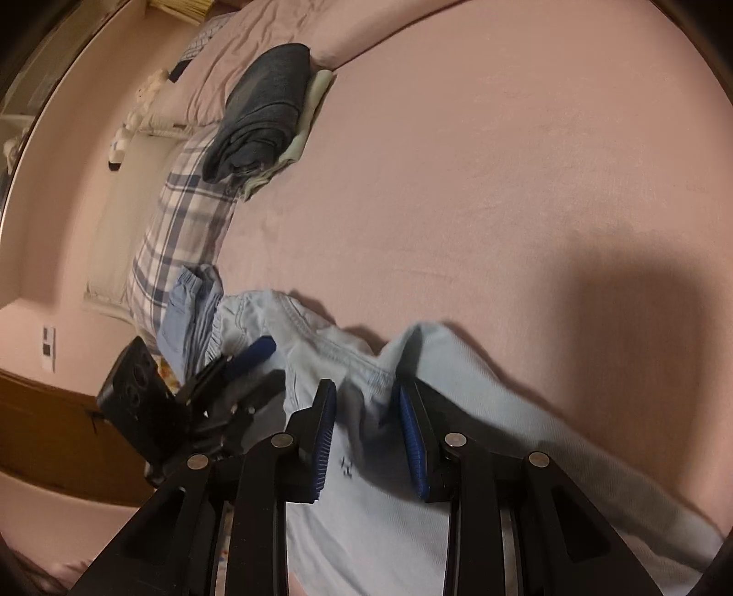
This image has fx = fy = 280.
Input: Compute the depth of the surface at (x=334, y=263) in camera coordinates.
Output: 20.0 centimetres
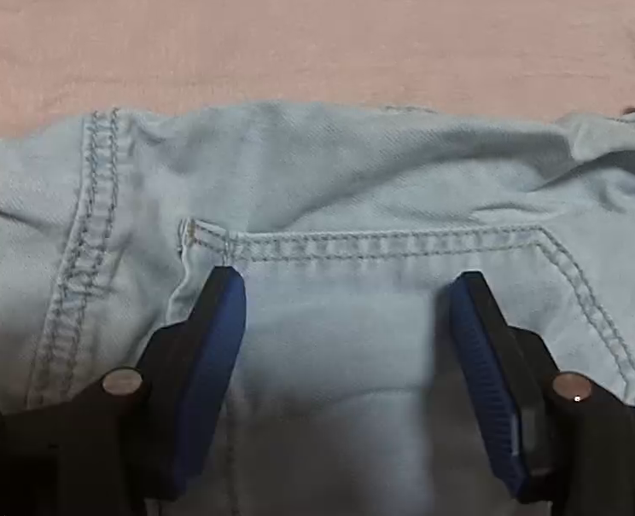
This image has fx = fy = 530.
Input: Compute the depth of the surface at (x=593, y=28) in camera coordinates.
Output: 20.7 centimetres
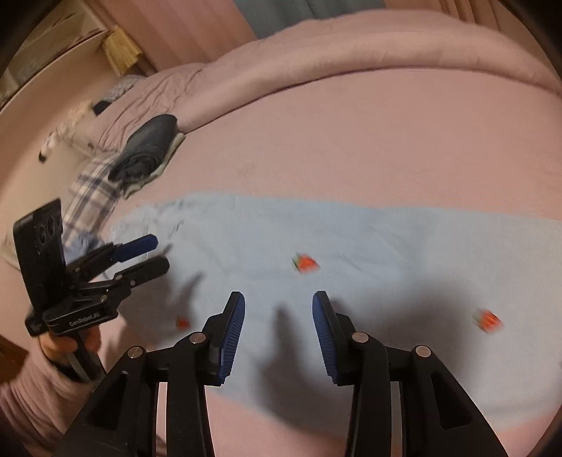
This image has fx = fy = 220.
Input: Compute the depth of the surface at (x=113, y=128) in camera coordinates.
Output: 65.9 centimetres
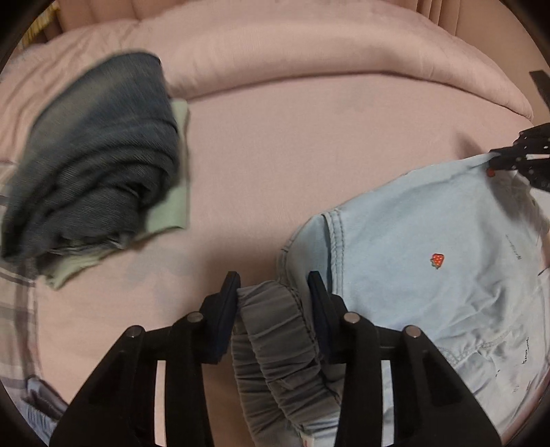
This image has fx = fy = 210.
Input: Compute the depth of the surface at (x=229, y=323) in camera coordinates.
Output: 8.5 centimetres
